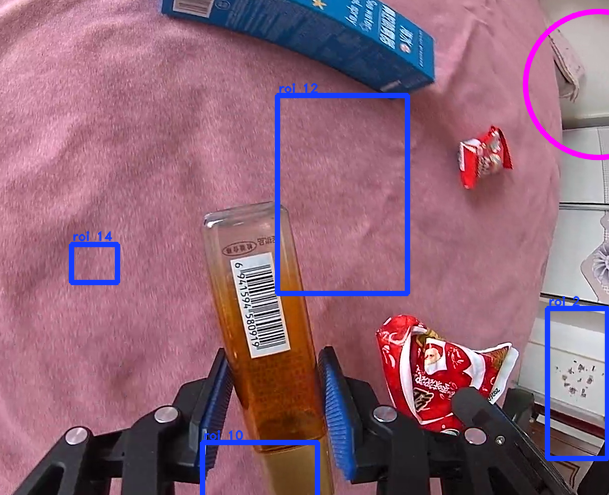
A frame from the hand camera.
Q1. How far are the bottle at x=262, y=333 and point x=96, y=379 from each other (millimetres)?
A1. 106mm

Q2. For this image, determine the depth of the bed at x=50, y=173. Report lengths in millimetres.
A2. 111mm

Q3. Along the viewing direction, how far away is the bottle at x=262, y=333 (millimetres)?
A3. 91mm

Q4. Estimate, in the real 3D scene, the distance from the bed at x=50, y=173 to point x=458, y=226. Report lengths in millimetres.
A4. 287mm

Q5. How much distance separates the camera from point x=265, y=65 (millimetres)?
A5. 164mm

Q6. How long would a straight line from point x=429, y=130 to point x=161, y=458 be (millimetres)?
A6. 261mm

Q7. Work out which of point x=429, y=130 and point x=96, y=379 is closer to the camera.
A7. point x=96, y=379

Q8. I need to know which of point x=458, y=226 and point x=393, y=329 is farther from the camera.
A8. point x=458, y=226

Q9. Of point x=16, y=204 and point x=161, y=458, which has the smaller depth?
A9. point x=161, y=458

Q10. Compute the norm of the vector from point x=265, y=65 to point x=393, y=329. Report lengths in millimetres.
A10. 168mm

